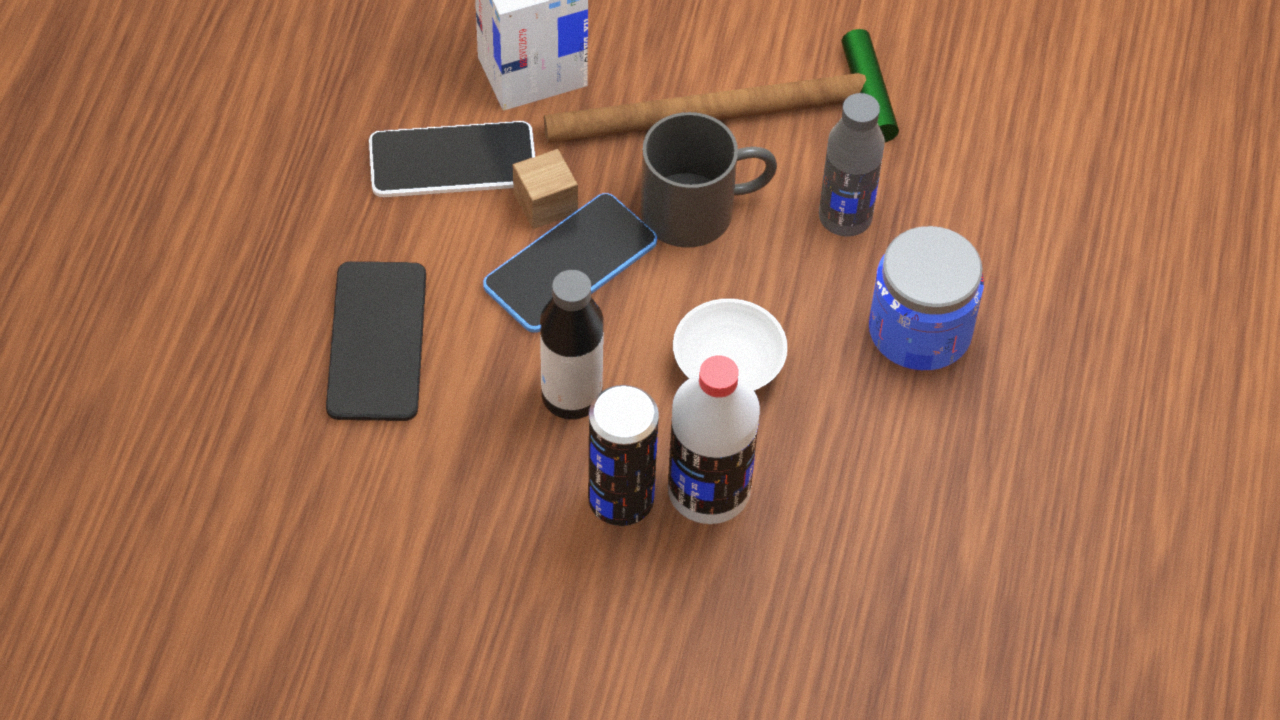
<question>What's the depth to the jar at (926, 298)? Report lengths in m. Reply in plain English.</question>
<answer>Roughly 2.12 m.</answer>
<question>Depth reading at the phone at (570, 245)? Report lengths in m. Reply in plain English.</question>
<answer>Looks like 2.25 m.</answer>
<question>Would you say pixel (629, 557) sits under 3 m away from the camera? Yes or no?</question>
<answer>Yes.</answer>
